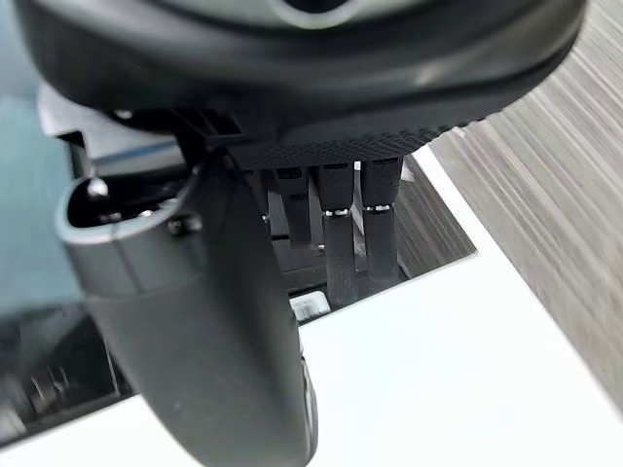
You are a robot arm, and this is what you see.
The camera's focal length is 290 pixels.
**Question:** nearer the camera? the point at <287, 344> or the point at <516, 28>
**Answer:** the point at <516, 28>

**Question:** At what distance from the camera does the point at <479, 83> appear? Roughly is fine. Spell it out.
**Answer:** five centimetres

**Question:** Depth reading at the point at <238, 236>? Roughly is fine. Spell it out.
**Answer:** six centimetres

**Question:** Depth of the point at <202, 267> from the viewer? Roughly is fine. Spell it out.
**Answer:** five centimetres

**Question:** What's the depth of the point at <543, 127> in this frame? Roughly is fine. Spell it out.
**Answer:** fifty-three centimetres

